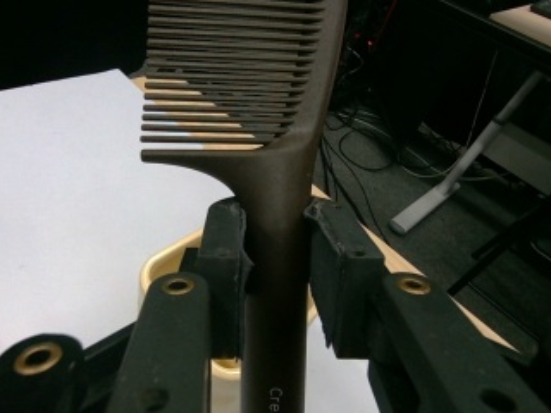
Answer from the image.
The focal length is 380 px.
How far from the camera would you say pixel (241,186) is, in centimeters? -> 9.6 cm.
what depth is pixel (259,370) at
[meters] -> 0.101 m.
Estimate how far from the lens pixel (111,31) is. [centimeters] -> 79.2 cm.
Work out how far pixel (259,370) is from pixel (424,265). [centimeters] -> 134.6 cm.
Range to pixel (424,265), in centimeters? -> 133.5 cm.
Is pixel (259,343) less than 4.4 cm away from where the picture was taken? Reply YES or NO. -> NO.
